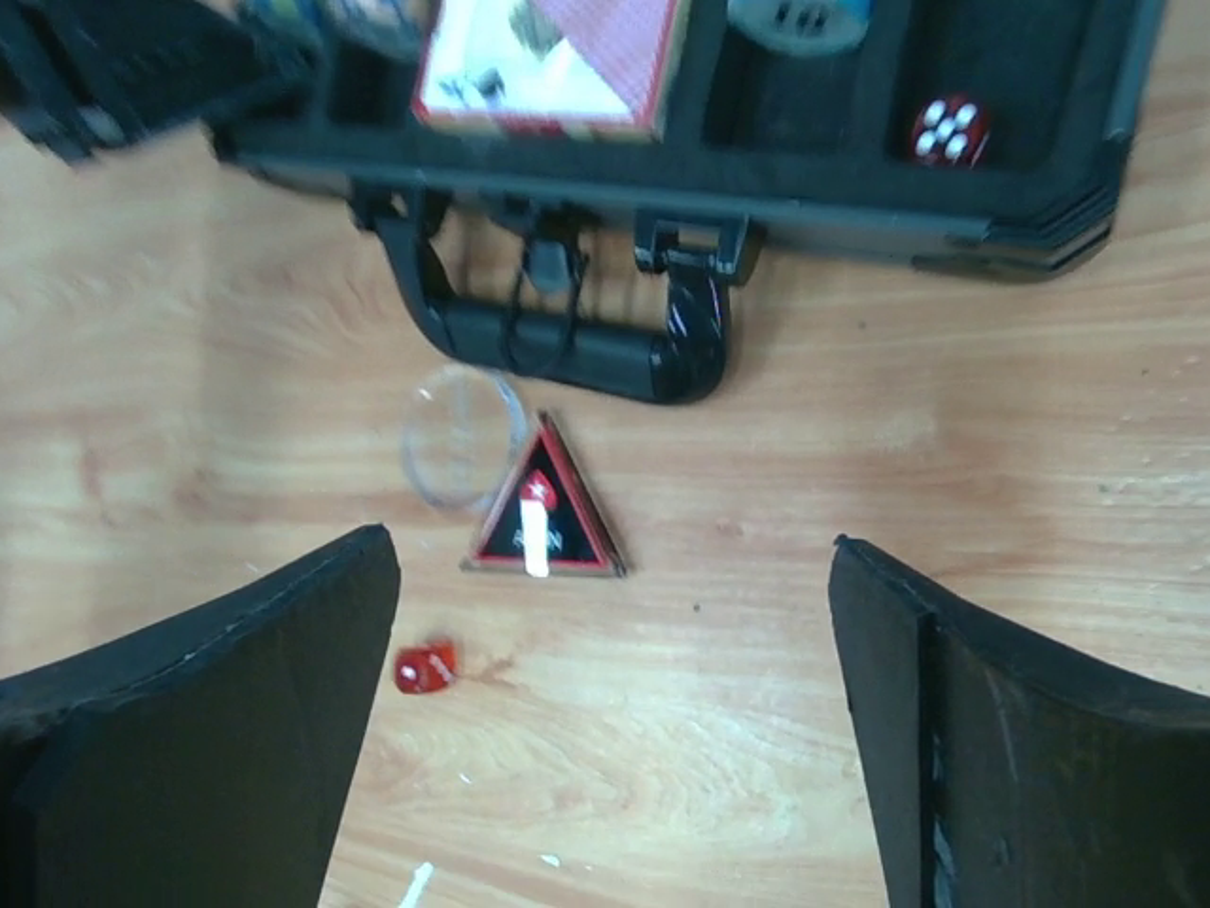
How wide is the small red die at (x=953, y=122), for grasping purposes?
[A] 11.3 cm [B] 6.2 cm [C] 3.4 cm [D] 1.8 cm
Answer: D
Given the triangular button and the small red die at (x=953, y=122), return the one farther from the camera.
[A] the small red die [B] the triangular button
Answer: B
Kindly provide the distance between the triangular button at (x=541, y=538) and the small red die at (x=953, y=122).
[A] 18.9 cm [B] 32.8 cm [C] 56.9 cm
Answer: A
